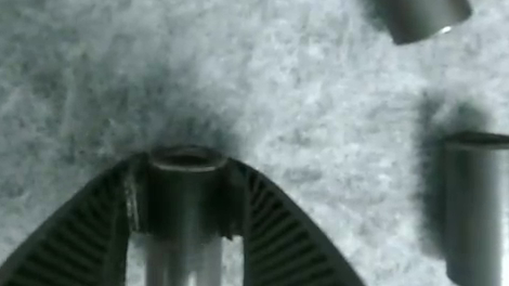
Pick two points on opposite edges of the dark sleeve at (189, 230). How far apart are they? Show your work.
Actual span ≈ 1.8 cm
Opposite edges: (144, 229), (223, 232)
Span in the image = √((223 - 144)² + (232 - 229)²) = 79 px
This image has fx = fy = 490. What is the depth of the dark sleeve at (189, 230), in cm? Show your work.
Distance = focal length × actual span / span in the image = 490 × 1.8 / 79 = 11.2 cm
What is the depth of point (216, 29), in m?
0.116
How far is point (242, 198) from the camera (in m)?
0.108
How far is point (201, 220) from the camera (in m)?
0.108
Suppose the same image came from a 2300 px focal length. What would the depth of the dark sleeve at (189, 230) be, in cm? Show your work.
Distance = focal length × actual span / span in the image = 2300 × 1.8 / 79 = 52.4 cm
